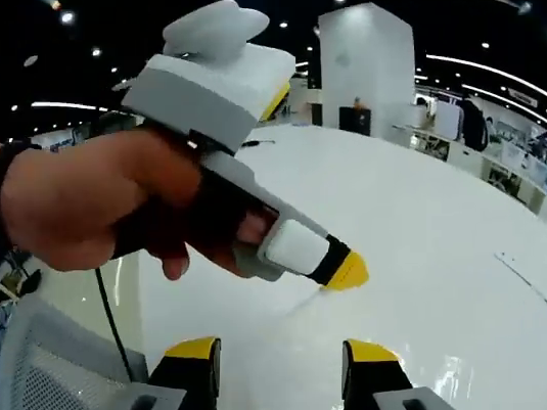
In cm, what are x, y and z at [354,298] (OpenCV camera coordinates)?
(10.0, 11.3, 23.3)

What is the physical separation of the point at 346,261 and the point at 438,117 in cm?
244.3

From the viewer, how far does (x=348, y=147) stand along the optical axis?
896mm

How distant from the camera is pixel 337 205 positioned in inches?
17.32

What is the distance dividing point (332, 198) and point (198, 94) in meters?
0.42

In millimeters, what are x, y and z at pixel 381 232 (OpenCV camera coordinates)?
(191, 45, 343)

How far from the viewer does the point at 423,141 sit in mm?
3347

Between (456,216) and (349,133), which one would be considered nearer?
(456,216)

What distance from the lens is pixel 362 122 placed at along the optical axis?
2.17m

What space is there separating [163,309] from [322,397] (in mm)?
223

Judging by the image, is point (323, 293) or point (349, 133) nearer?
point (323, 293)

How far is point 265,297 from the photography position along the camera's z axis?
0.25 meters

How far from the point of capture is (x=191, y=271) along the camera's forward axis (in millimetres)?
299

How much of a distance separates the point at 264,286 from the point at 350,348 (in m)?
0.19

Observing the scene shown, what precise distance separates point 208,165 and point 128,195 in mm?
39

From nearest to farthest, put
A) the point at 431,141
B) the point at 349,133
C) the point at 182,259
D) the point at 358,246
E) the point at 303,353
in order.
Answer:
1. the point at 182,259
2. the point at 303,353
3. the point at 358,246
4. the point at 349,133
5. the point at 431,141

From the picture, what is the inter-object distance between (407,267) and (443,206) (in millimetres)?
282

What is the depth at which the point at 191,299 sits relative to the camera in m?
0.25

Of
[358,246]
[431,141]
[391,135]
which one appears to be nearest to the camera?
[358,246]

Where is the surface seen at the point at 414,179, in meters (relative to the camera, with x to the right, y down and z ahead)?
(0.430, -0.092, 0.556)

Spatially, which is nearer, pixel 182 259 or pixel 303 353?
pixel 182 259

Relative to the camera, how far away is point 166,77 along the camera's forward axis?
69 millimetres

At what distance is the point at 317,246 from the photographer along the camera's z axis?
0.09 meters
